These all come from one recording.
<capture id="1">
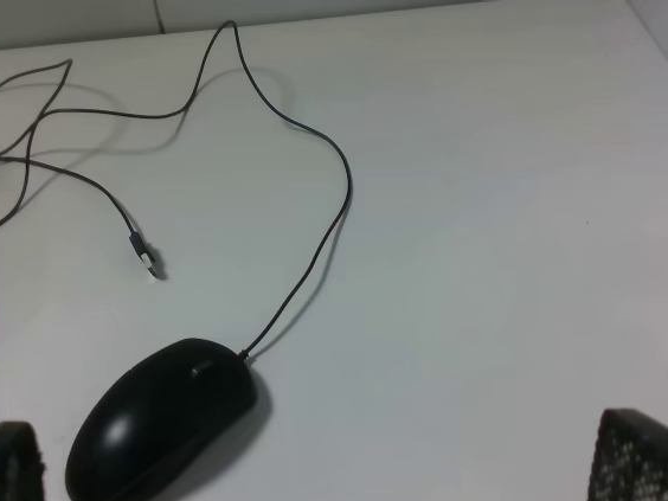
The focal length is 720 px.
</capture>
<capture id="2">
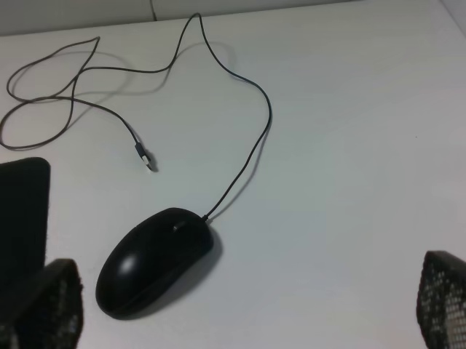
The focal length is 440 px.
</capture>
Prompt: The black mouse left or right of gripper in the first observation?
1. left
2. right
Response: 1

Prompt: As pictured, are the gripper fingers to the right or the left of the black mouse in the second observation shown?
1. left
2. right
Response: 2

